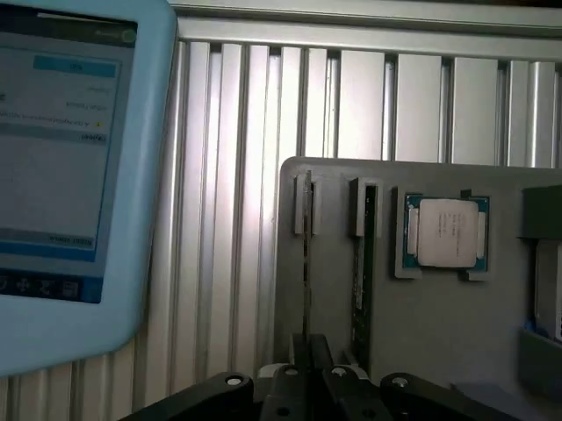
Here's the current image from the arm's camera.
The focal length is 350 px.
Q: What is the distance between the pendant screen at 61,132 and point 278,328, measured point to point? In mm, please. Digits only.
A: 177
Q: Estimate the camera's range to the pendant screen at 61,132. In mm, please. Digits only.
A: 198
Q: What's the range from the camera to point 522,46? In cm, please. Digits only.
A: 24.0
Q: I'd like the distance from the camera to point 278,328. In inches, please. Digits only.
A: 8.8
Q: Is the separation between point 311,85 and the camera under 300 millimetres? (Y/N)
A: Y.
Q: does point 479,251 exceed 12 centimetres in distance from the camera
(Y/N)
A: Y.
